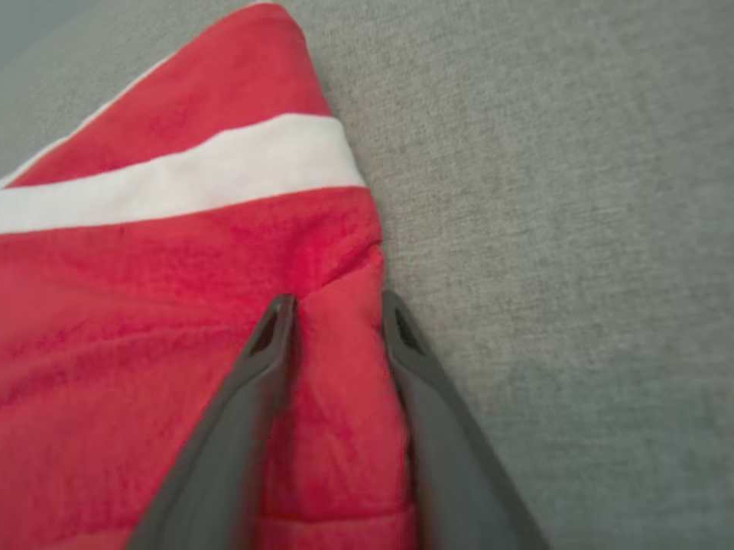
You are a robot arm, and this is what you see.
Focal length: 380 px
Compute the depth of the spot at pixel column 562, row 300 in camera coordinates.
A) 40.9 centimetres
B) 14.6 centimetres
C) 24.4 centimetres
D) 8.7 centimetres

D

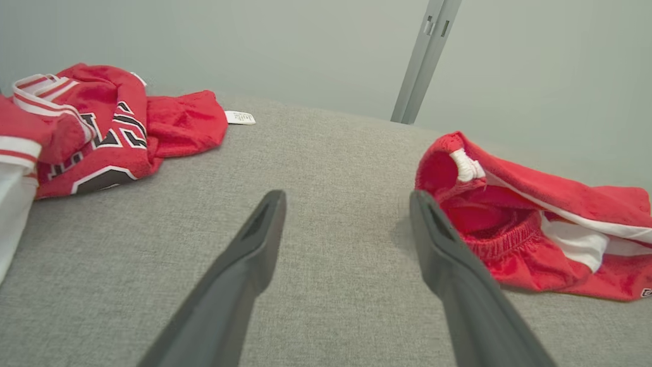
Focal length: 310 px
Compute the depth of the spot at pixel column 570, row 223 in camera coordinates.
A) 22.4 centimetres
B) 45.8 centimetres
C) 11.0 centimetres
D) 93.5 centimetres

A

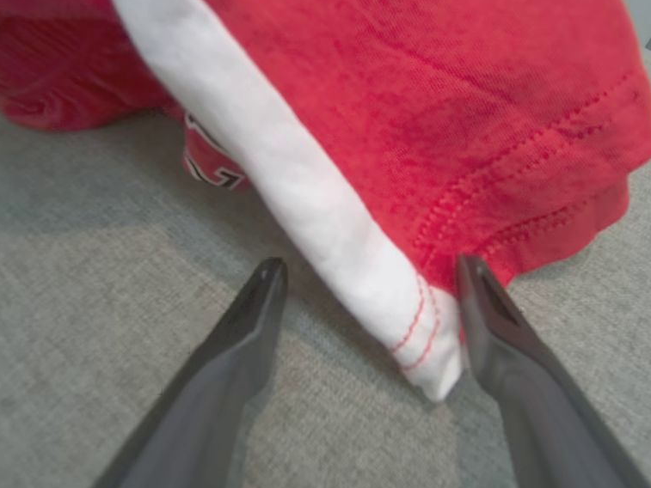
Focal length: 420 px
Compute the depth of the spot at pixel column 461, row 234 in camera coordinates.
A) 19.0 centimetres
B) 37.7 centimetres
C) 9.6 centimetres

C

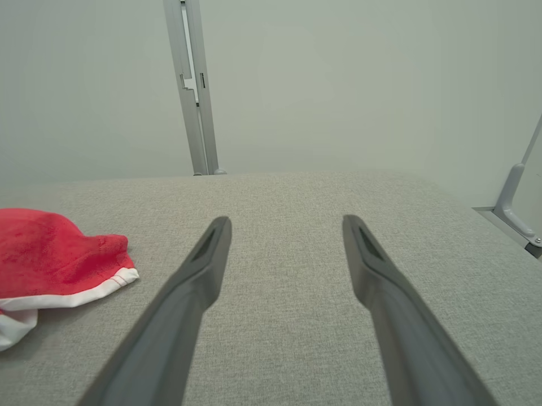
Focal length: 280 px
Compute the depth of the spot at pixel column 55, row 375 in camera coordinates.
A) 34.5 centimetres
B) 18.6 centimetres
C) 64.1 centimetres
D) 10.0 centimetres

B

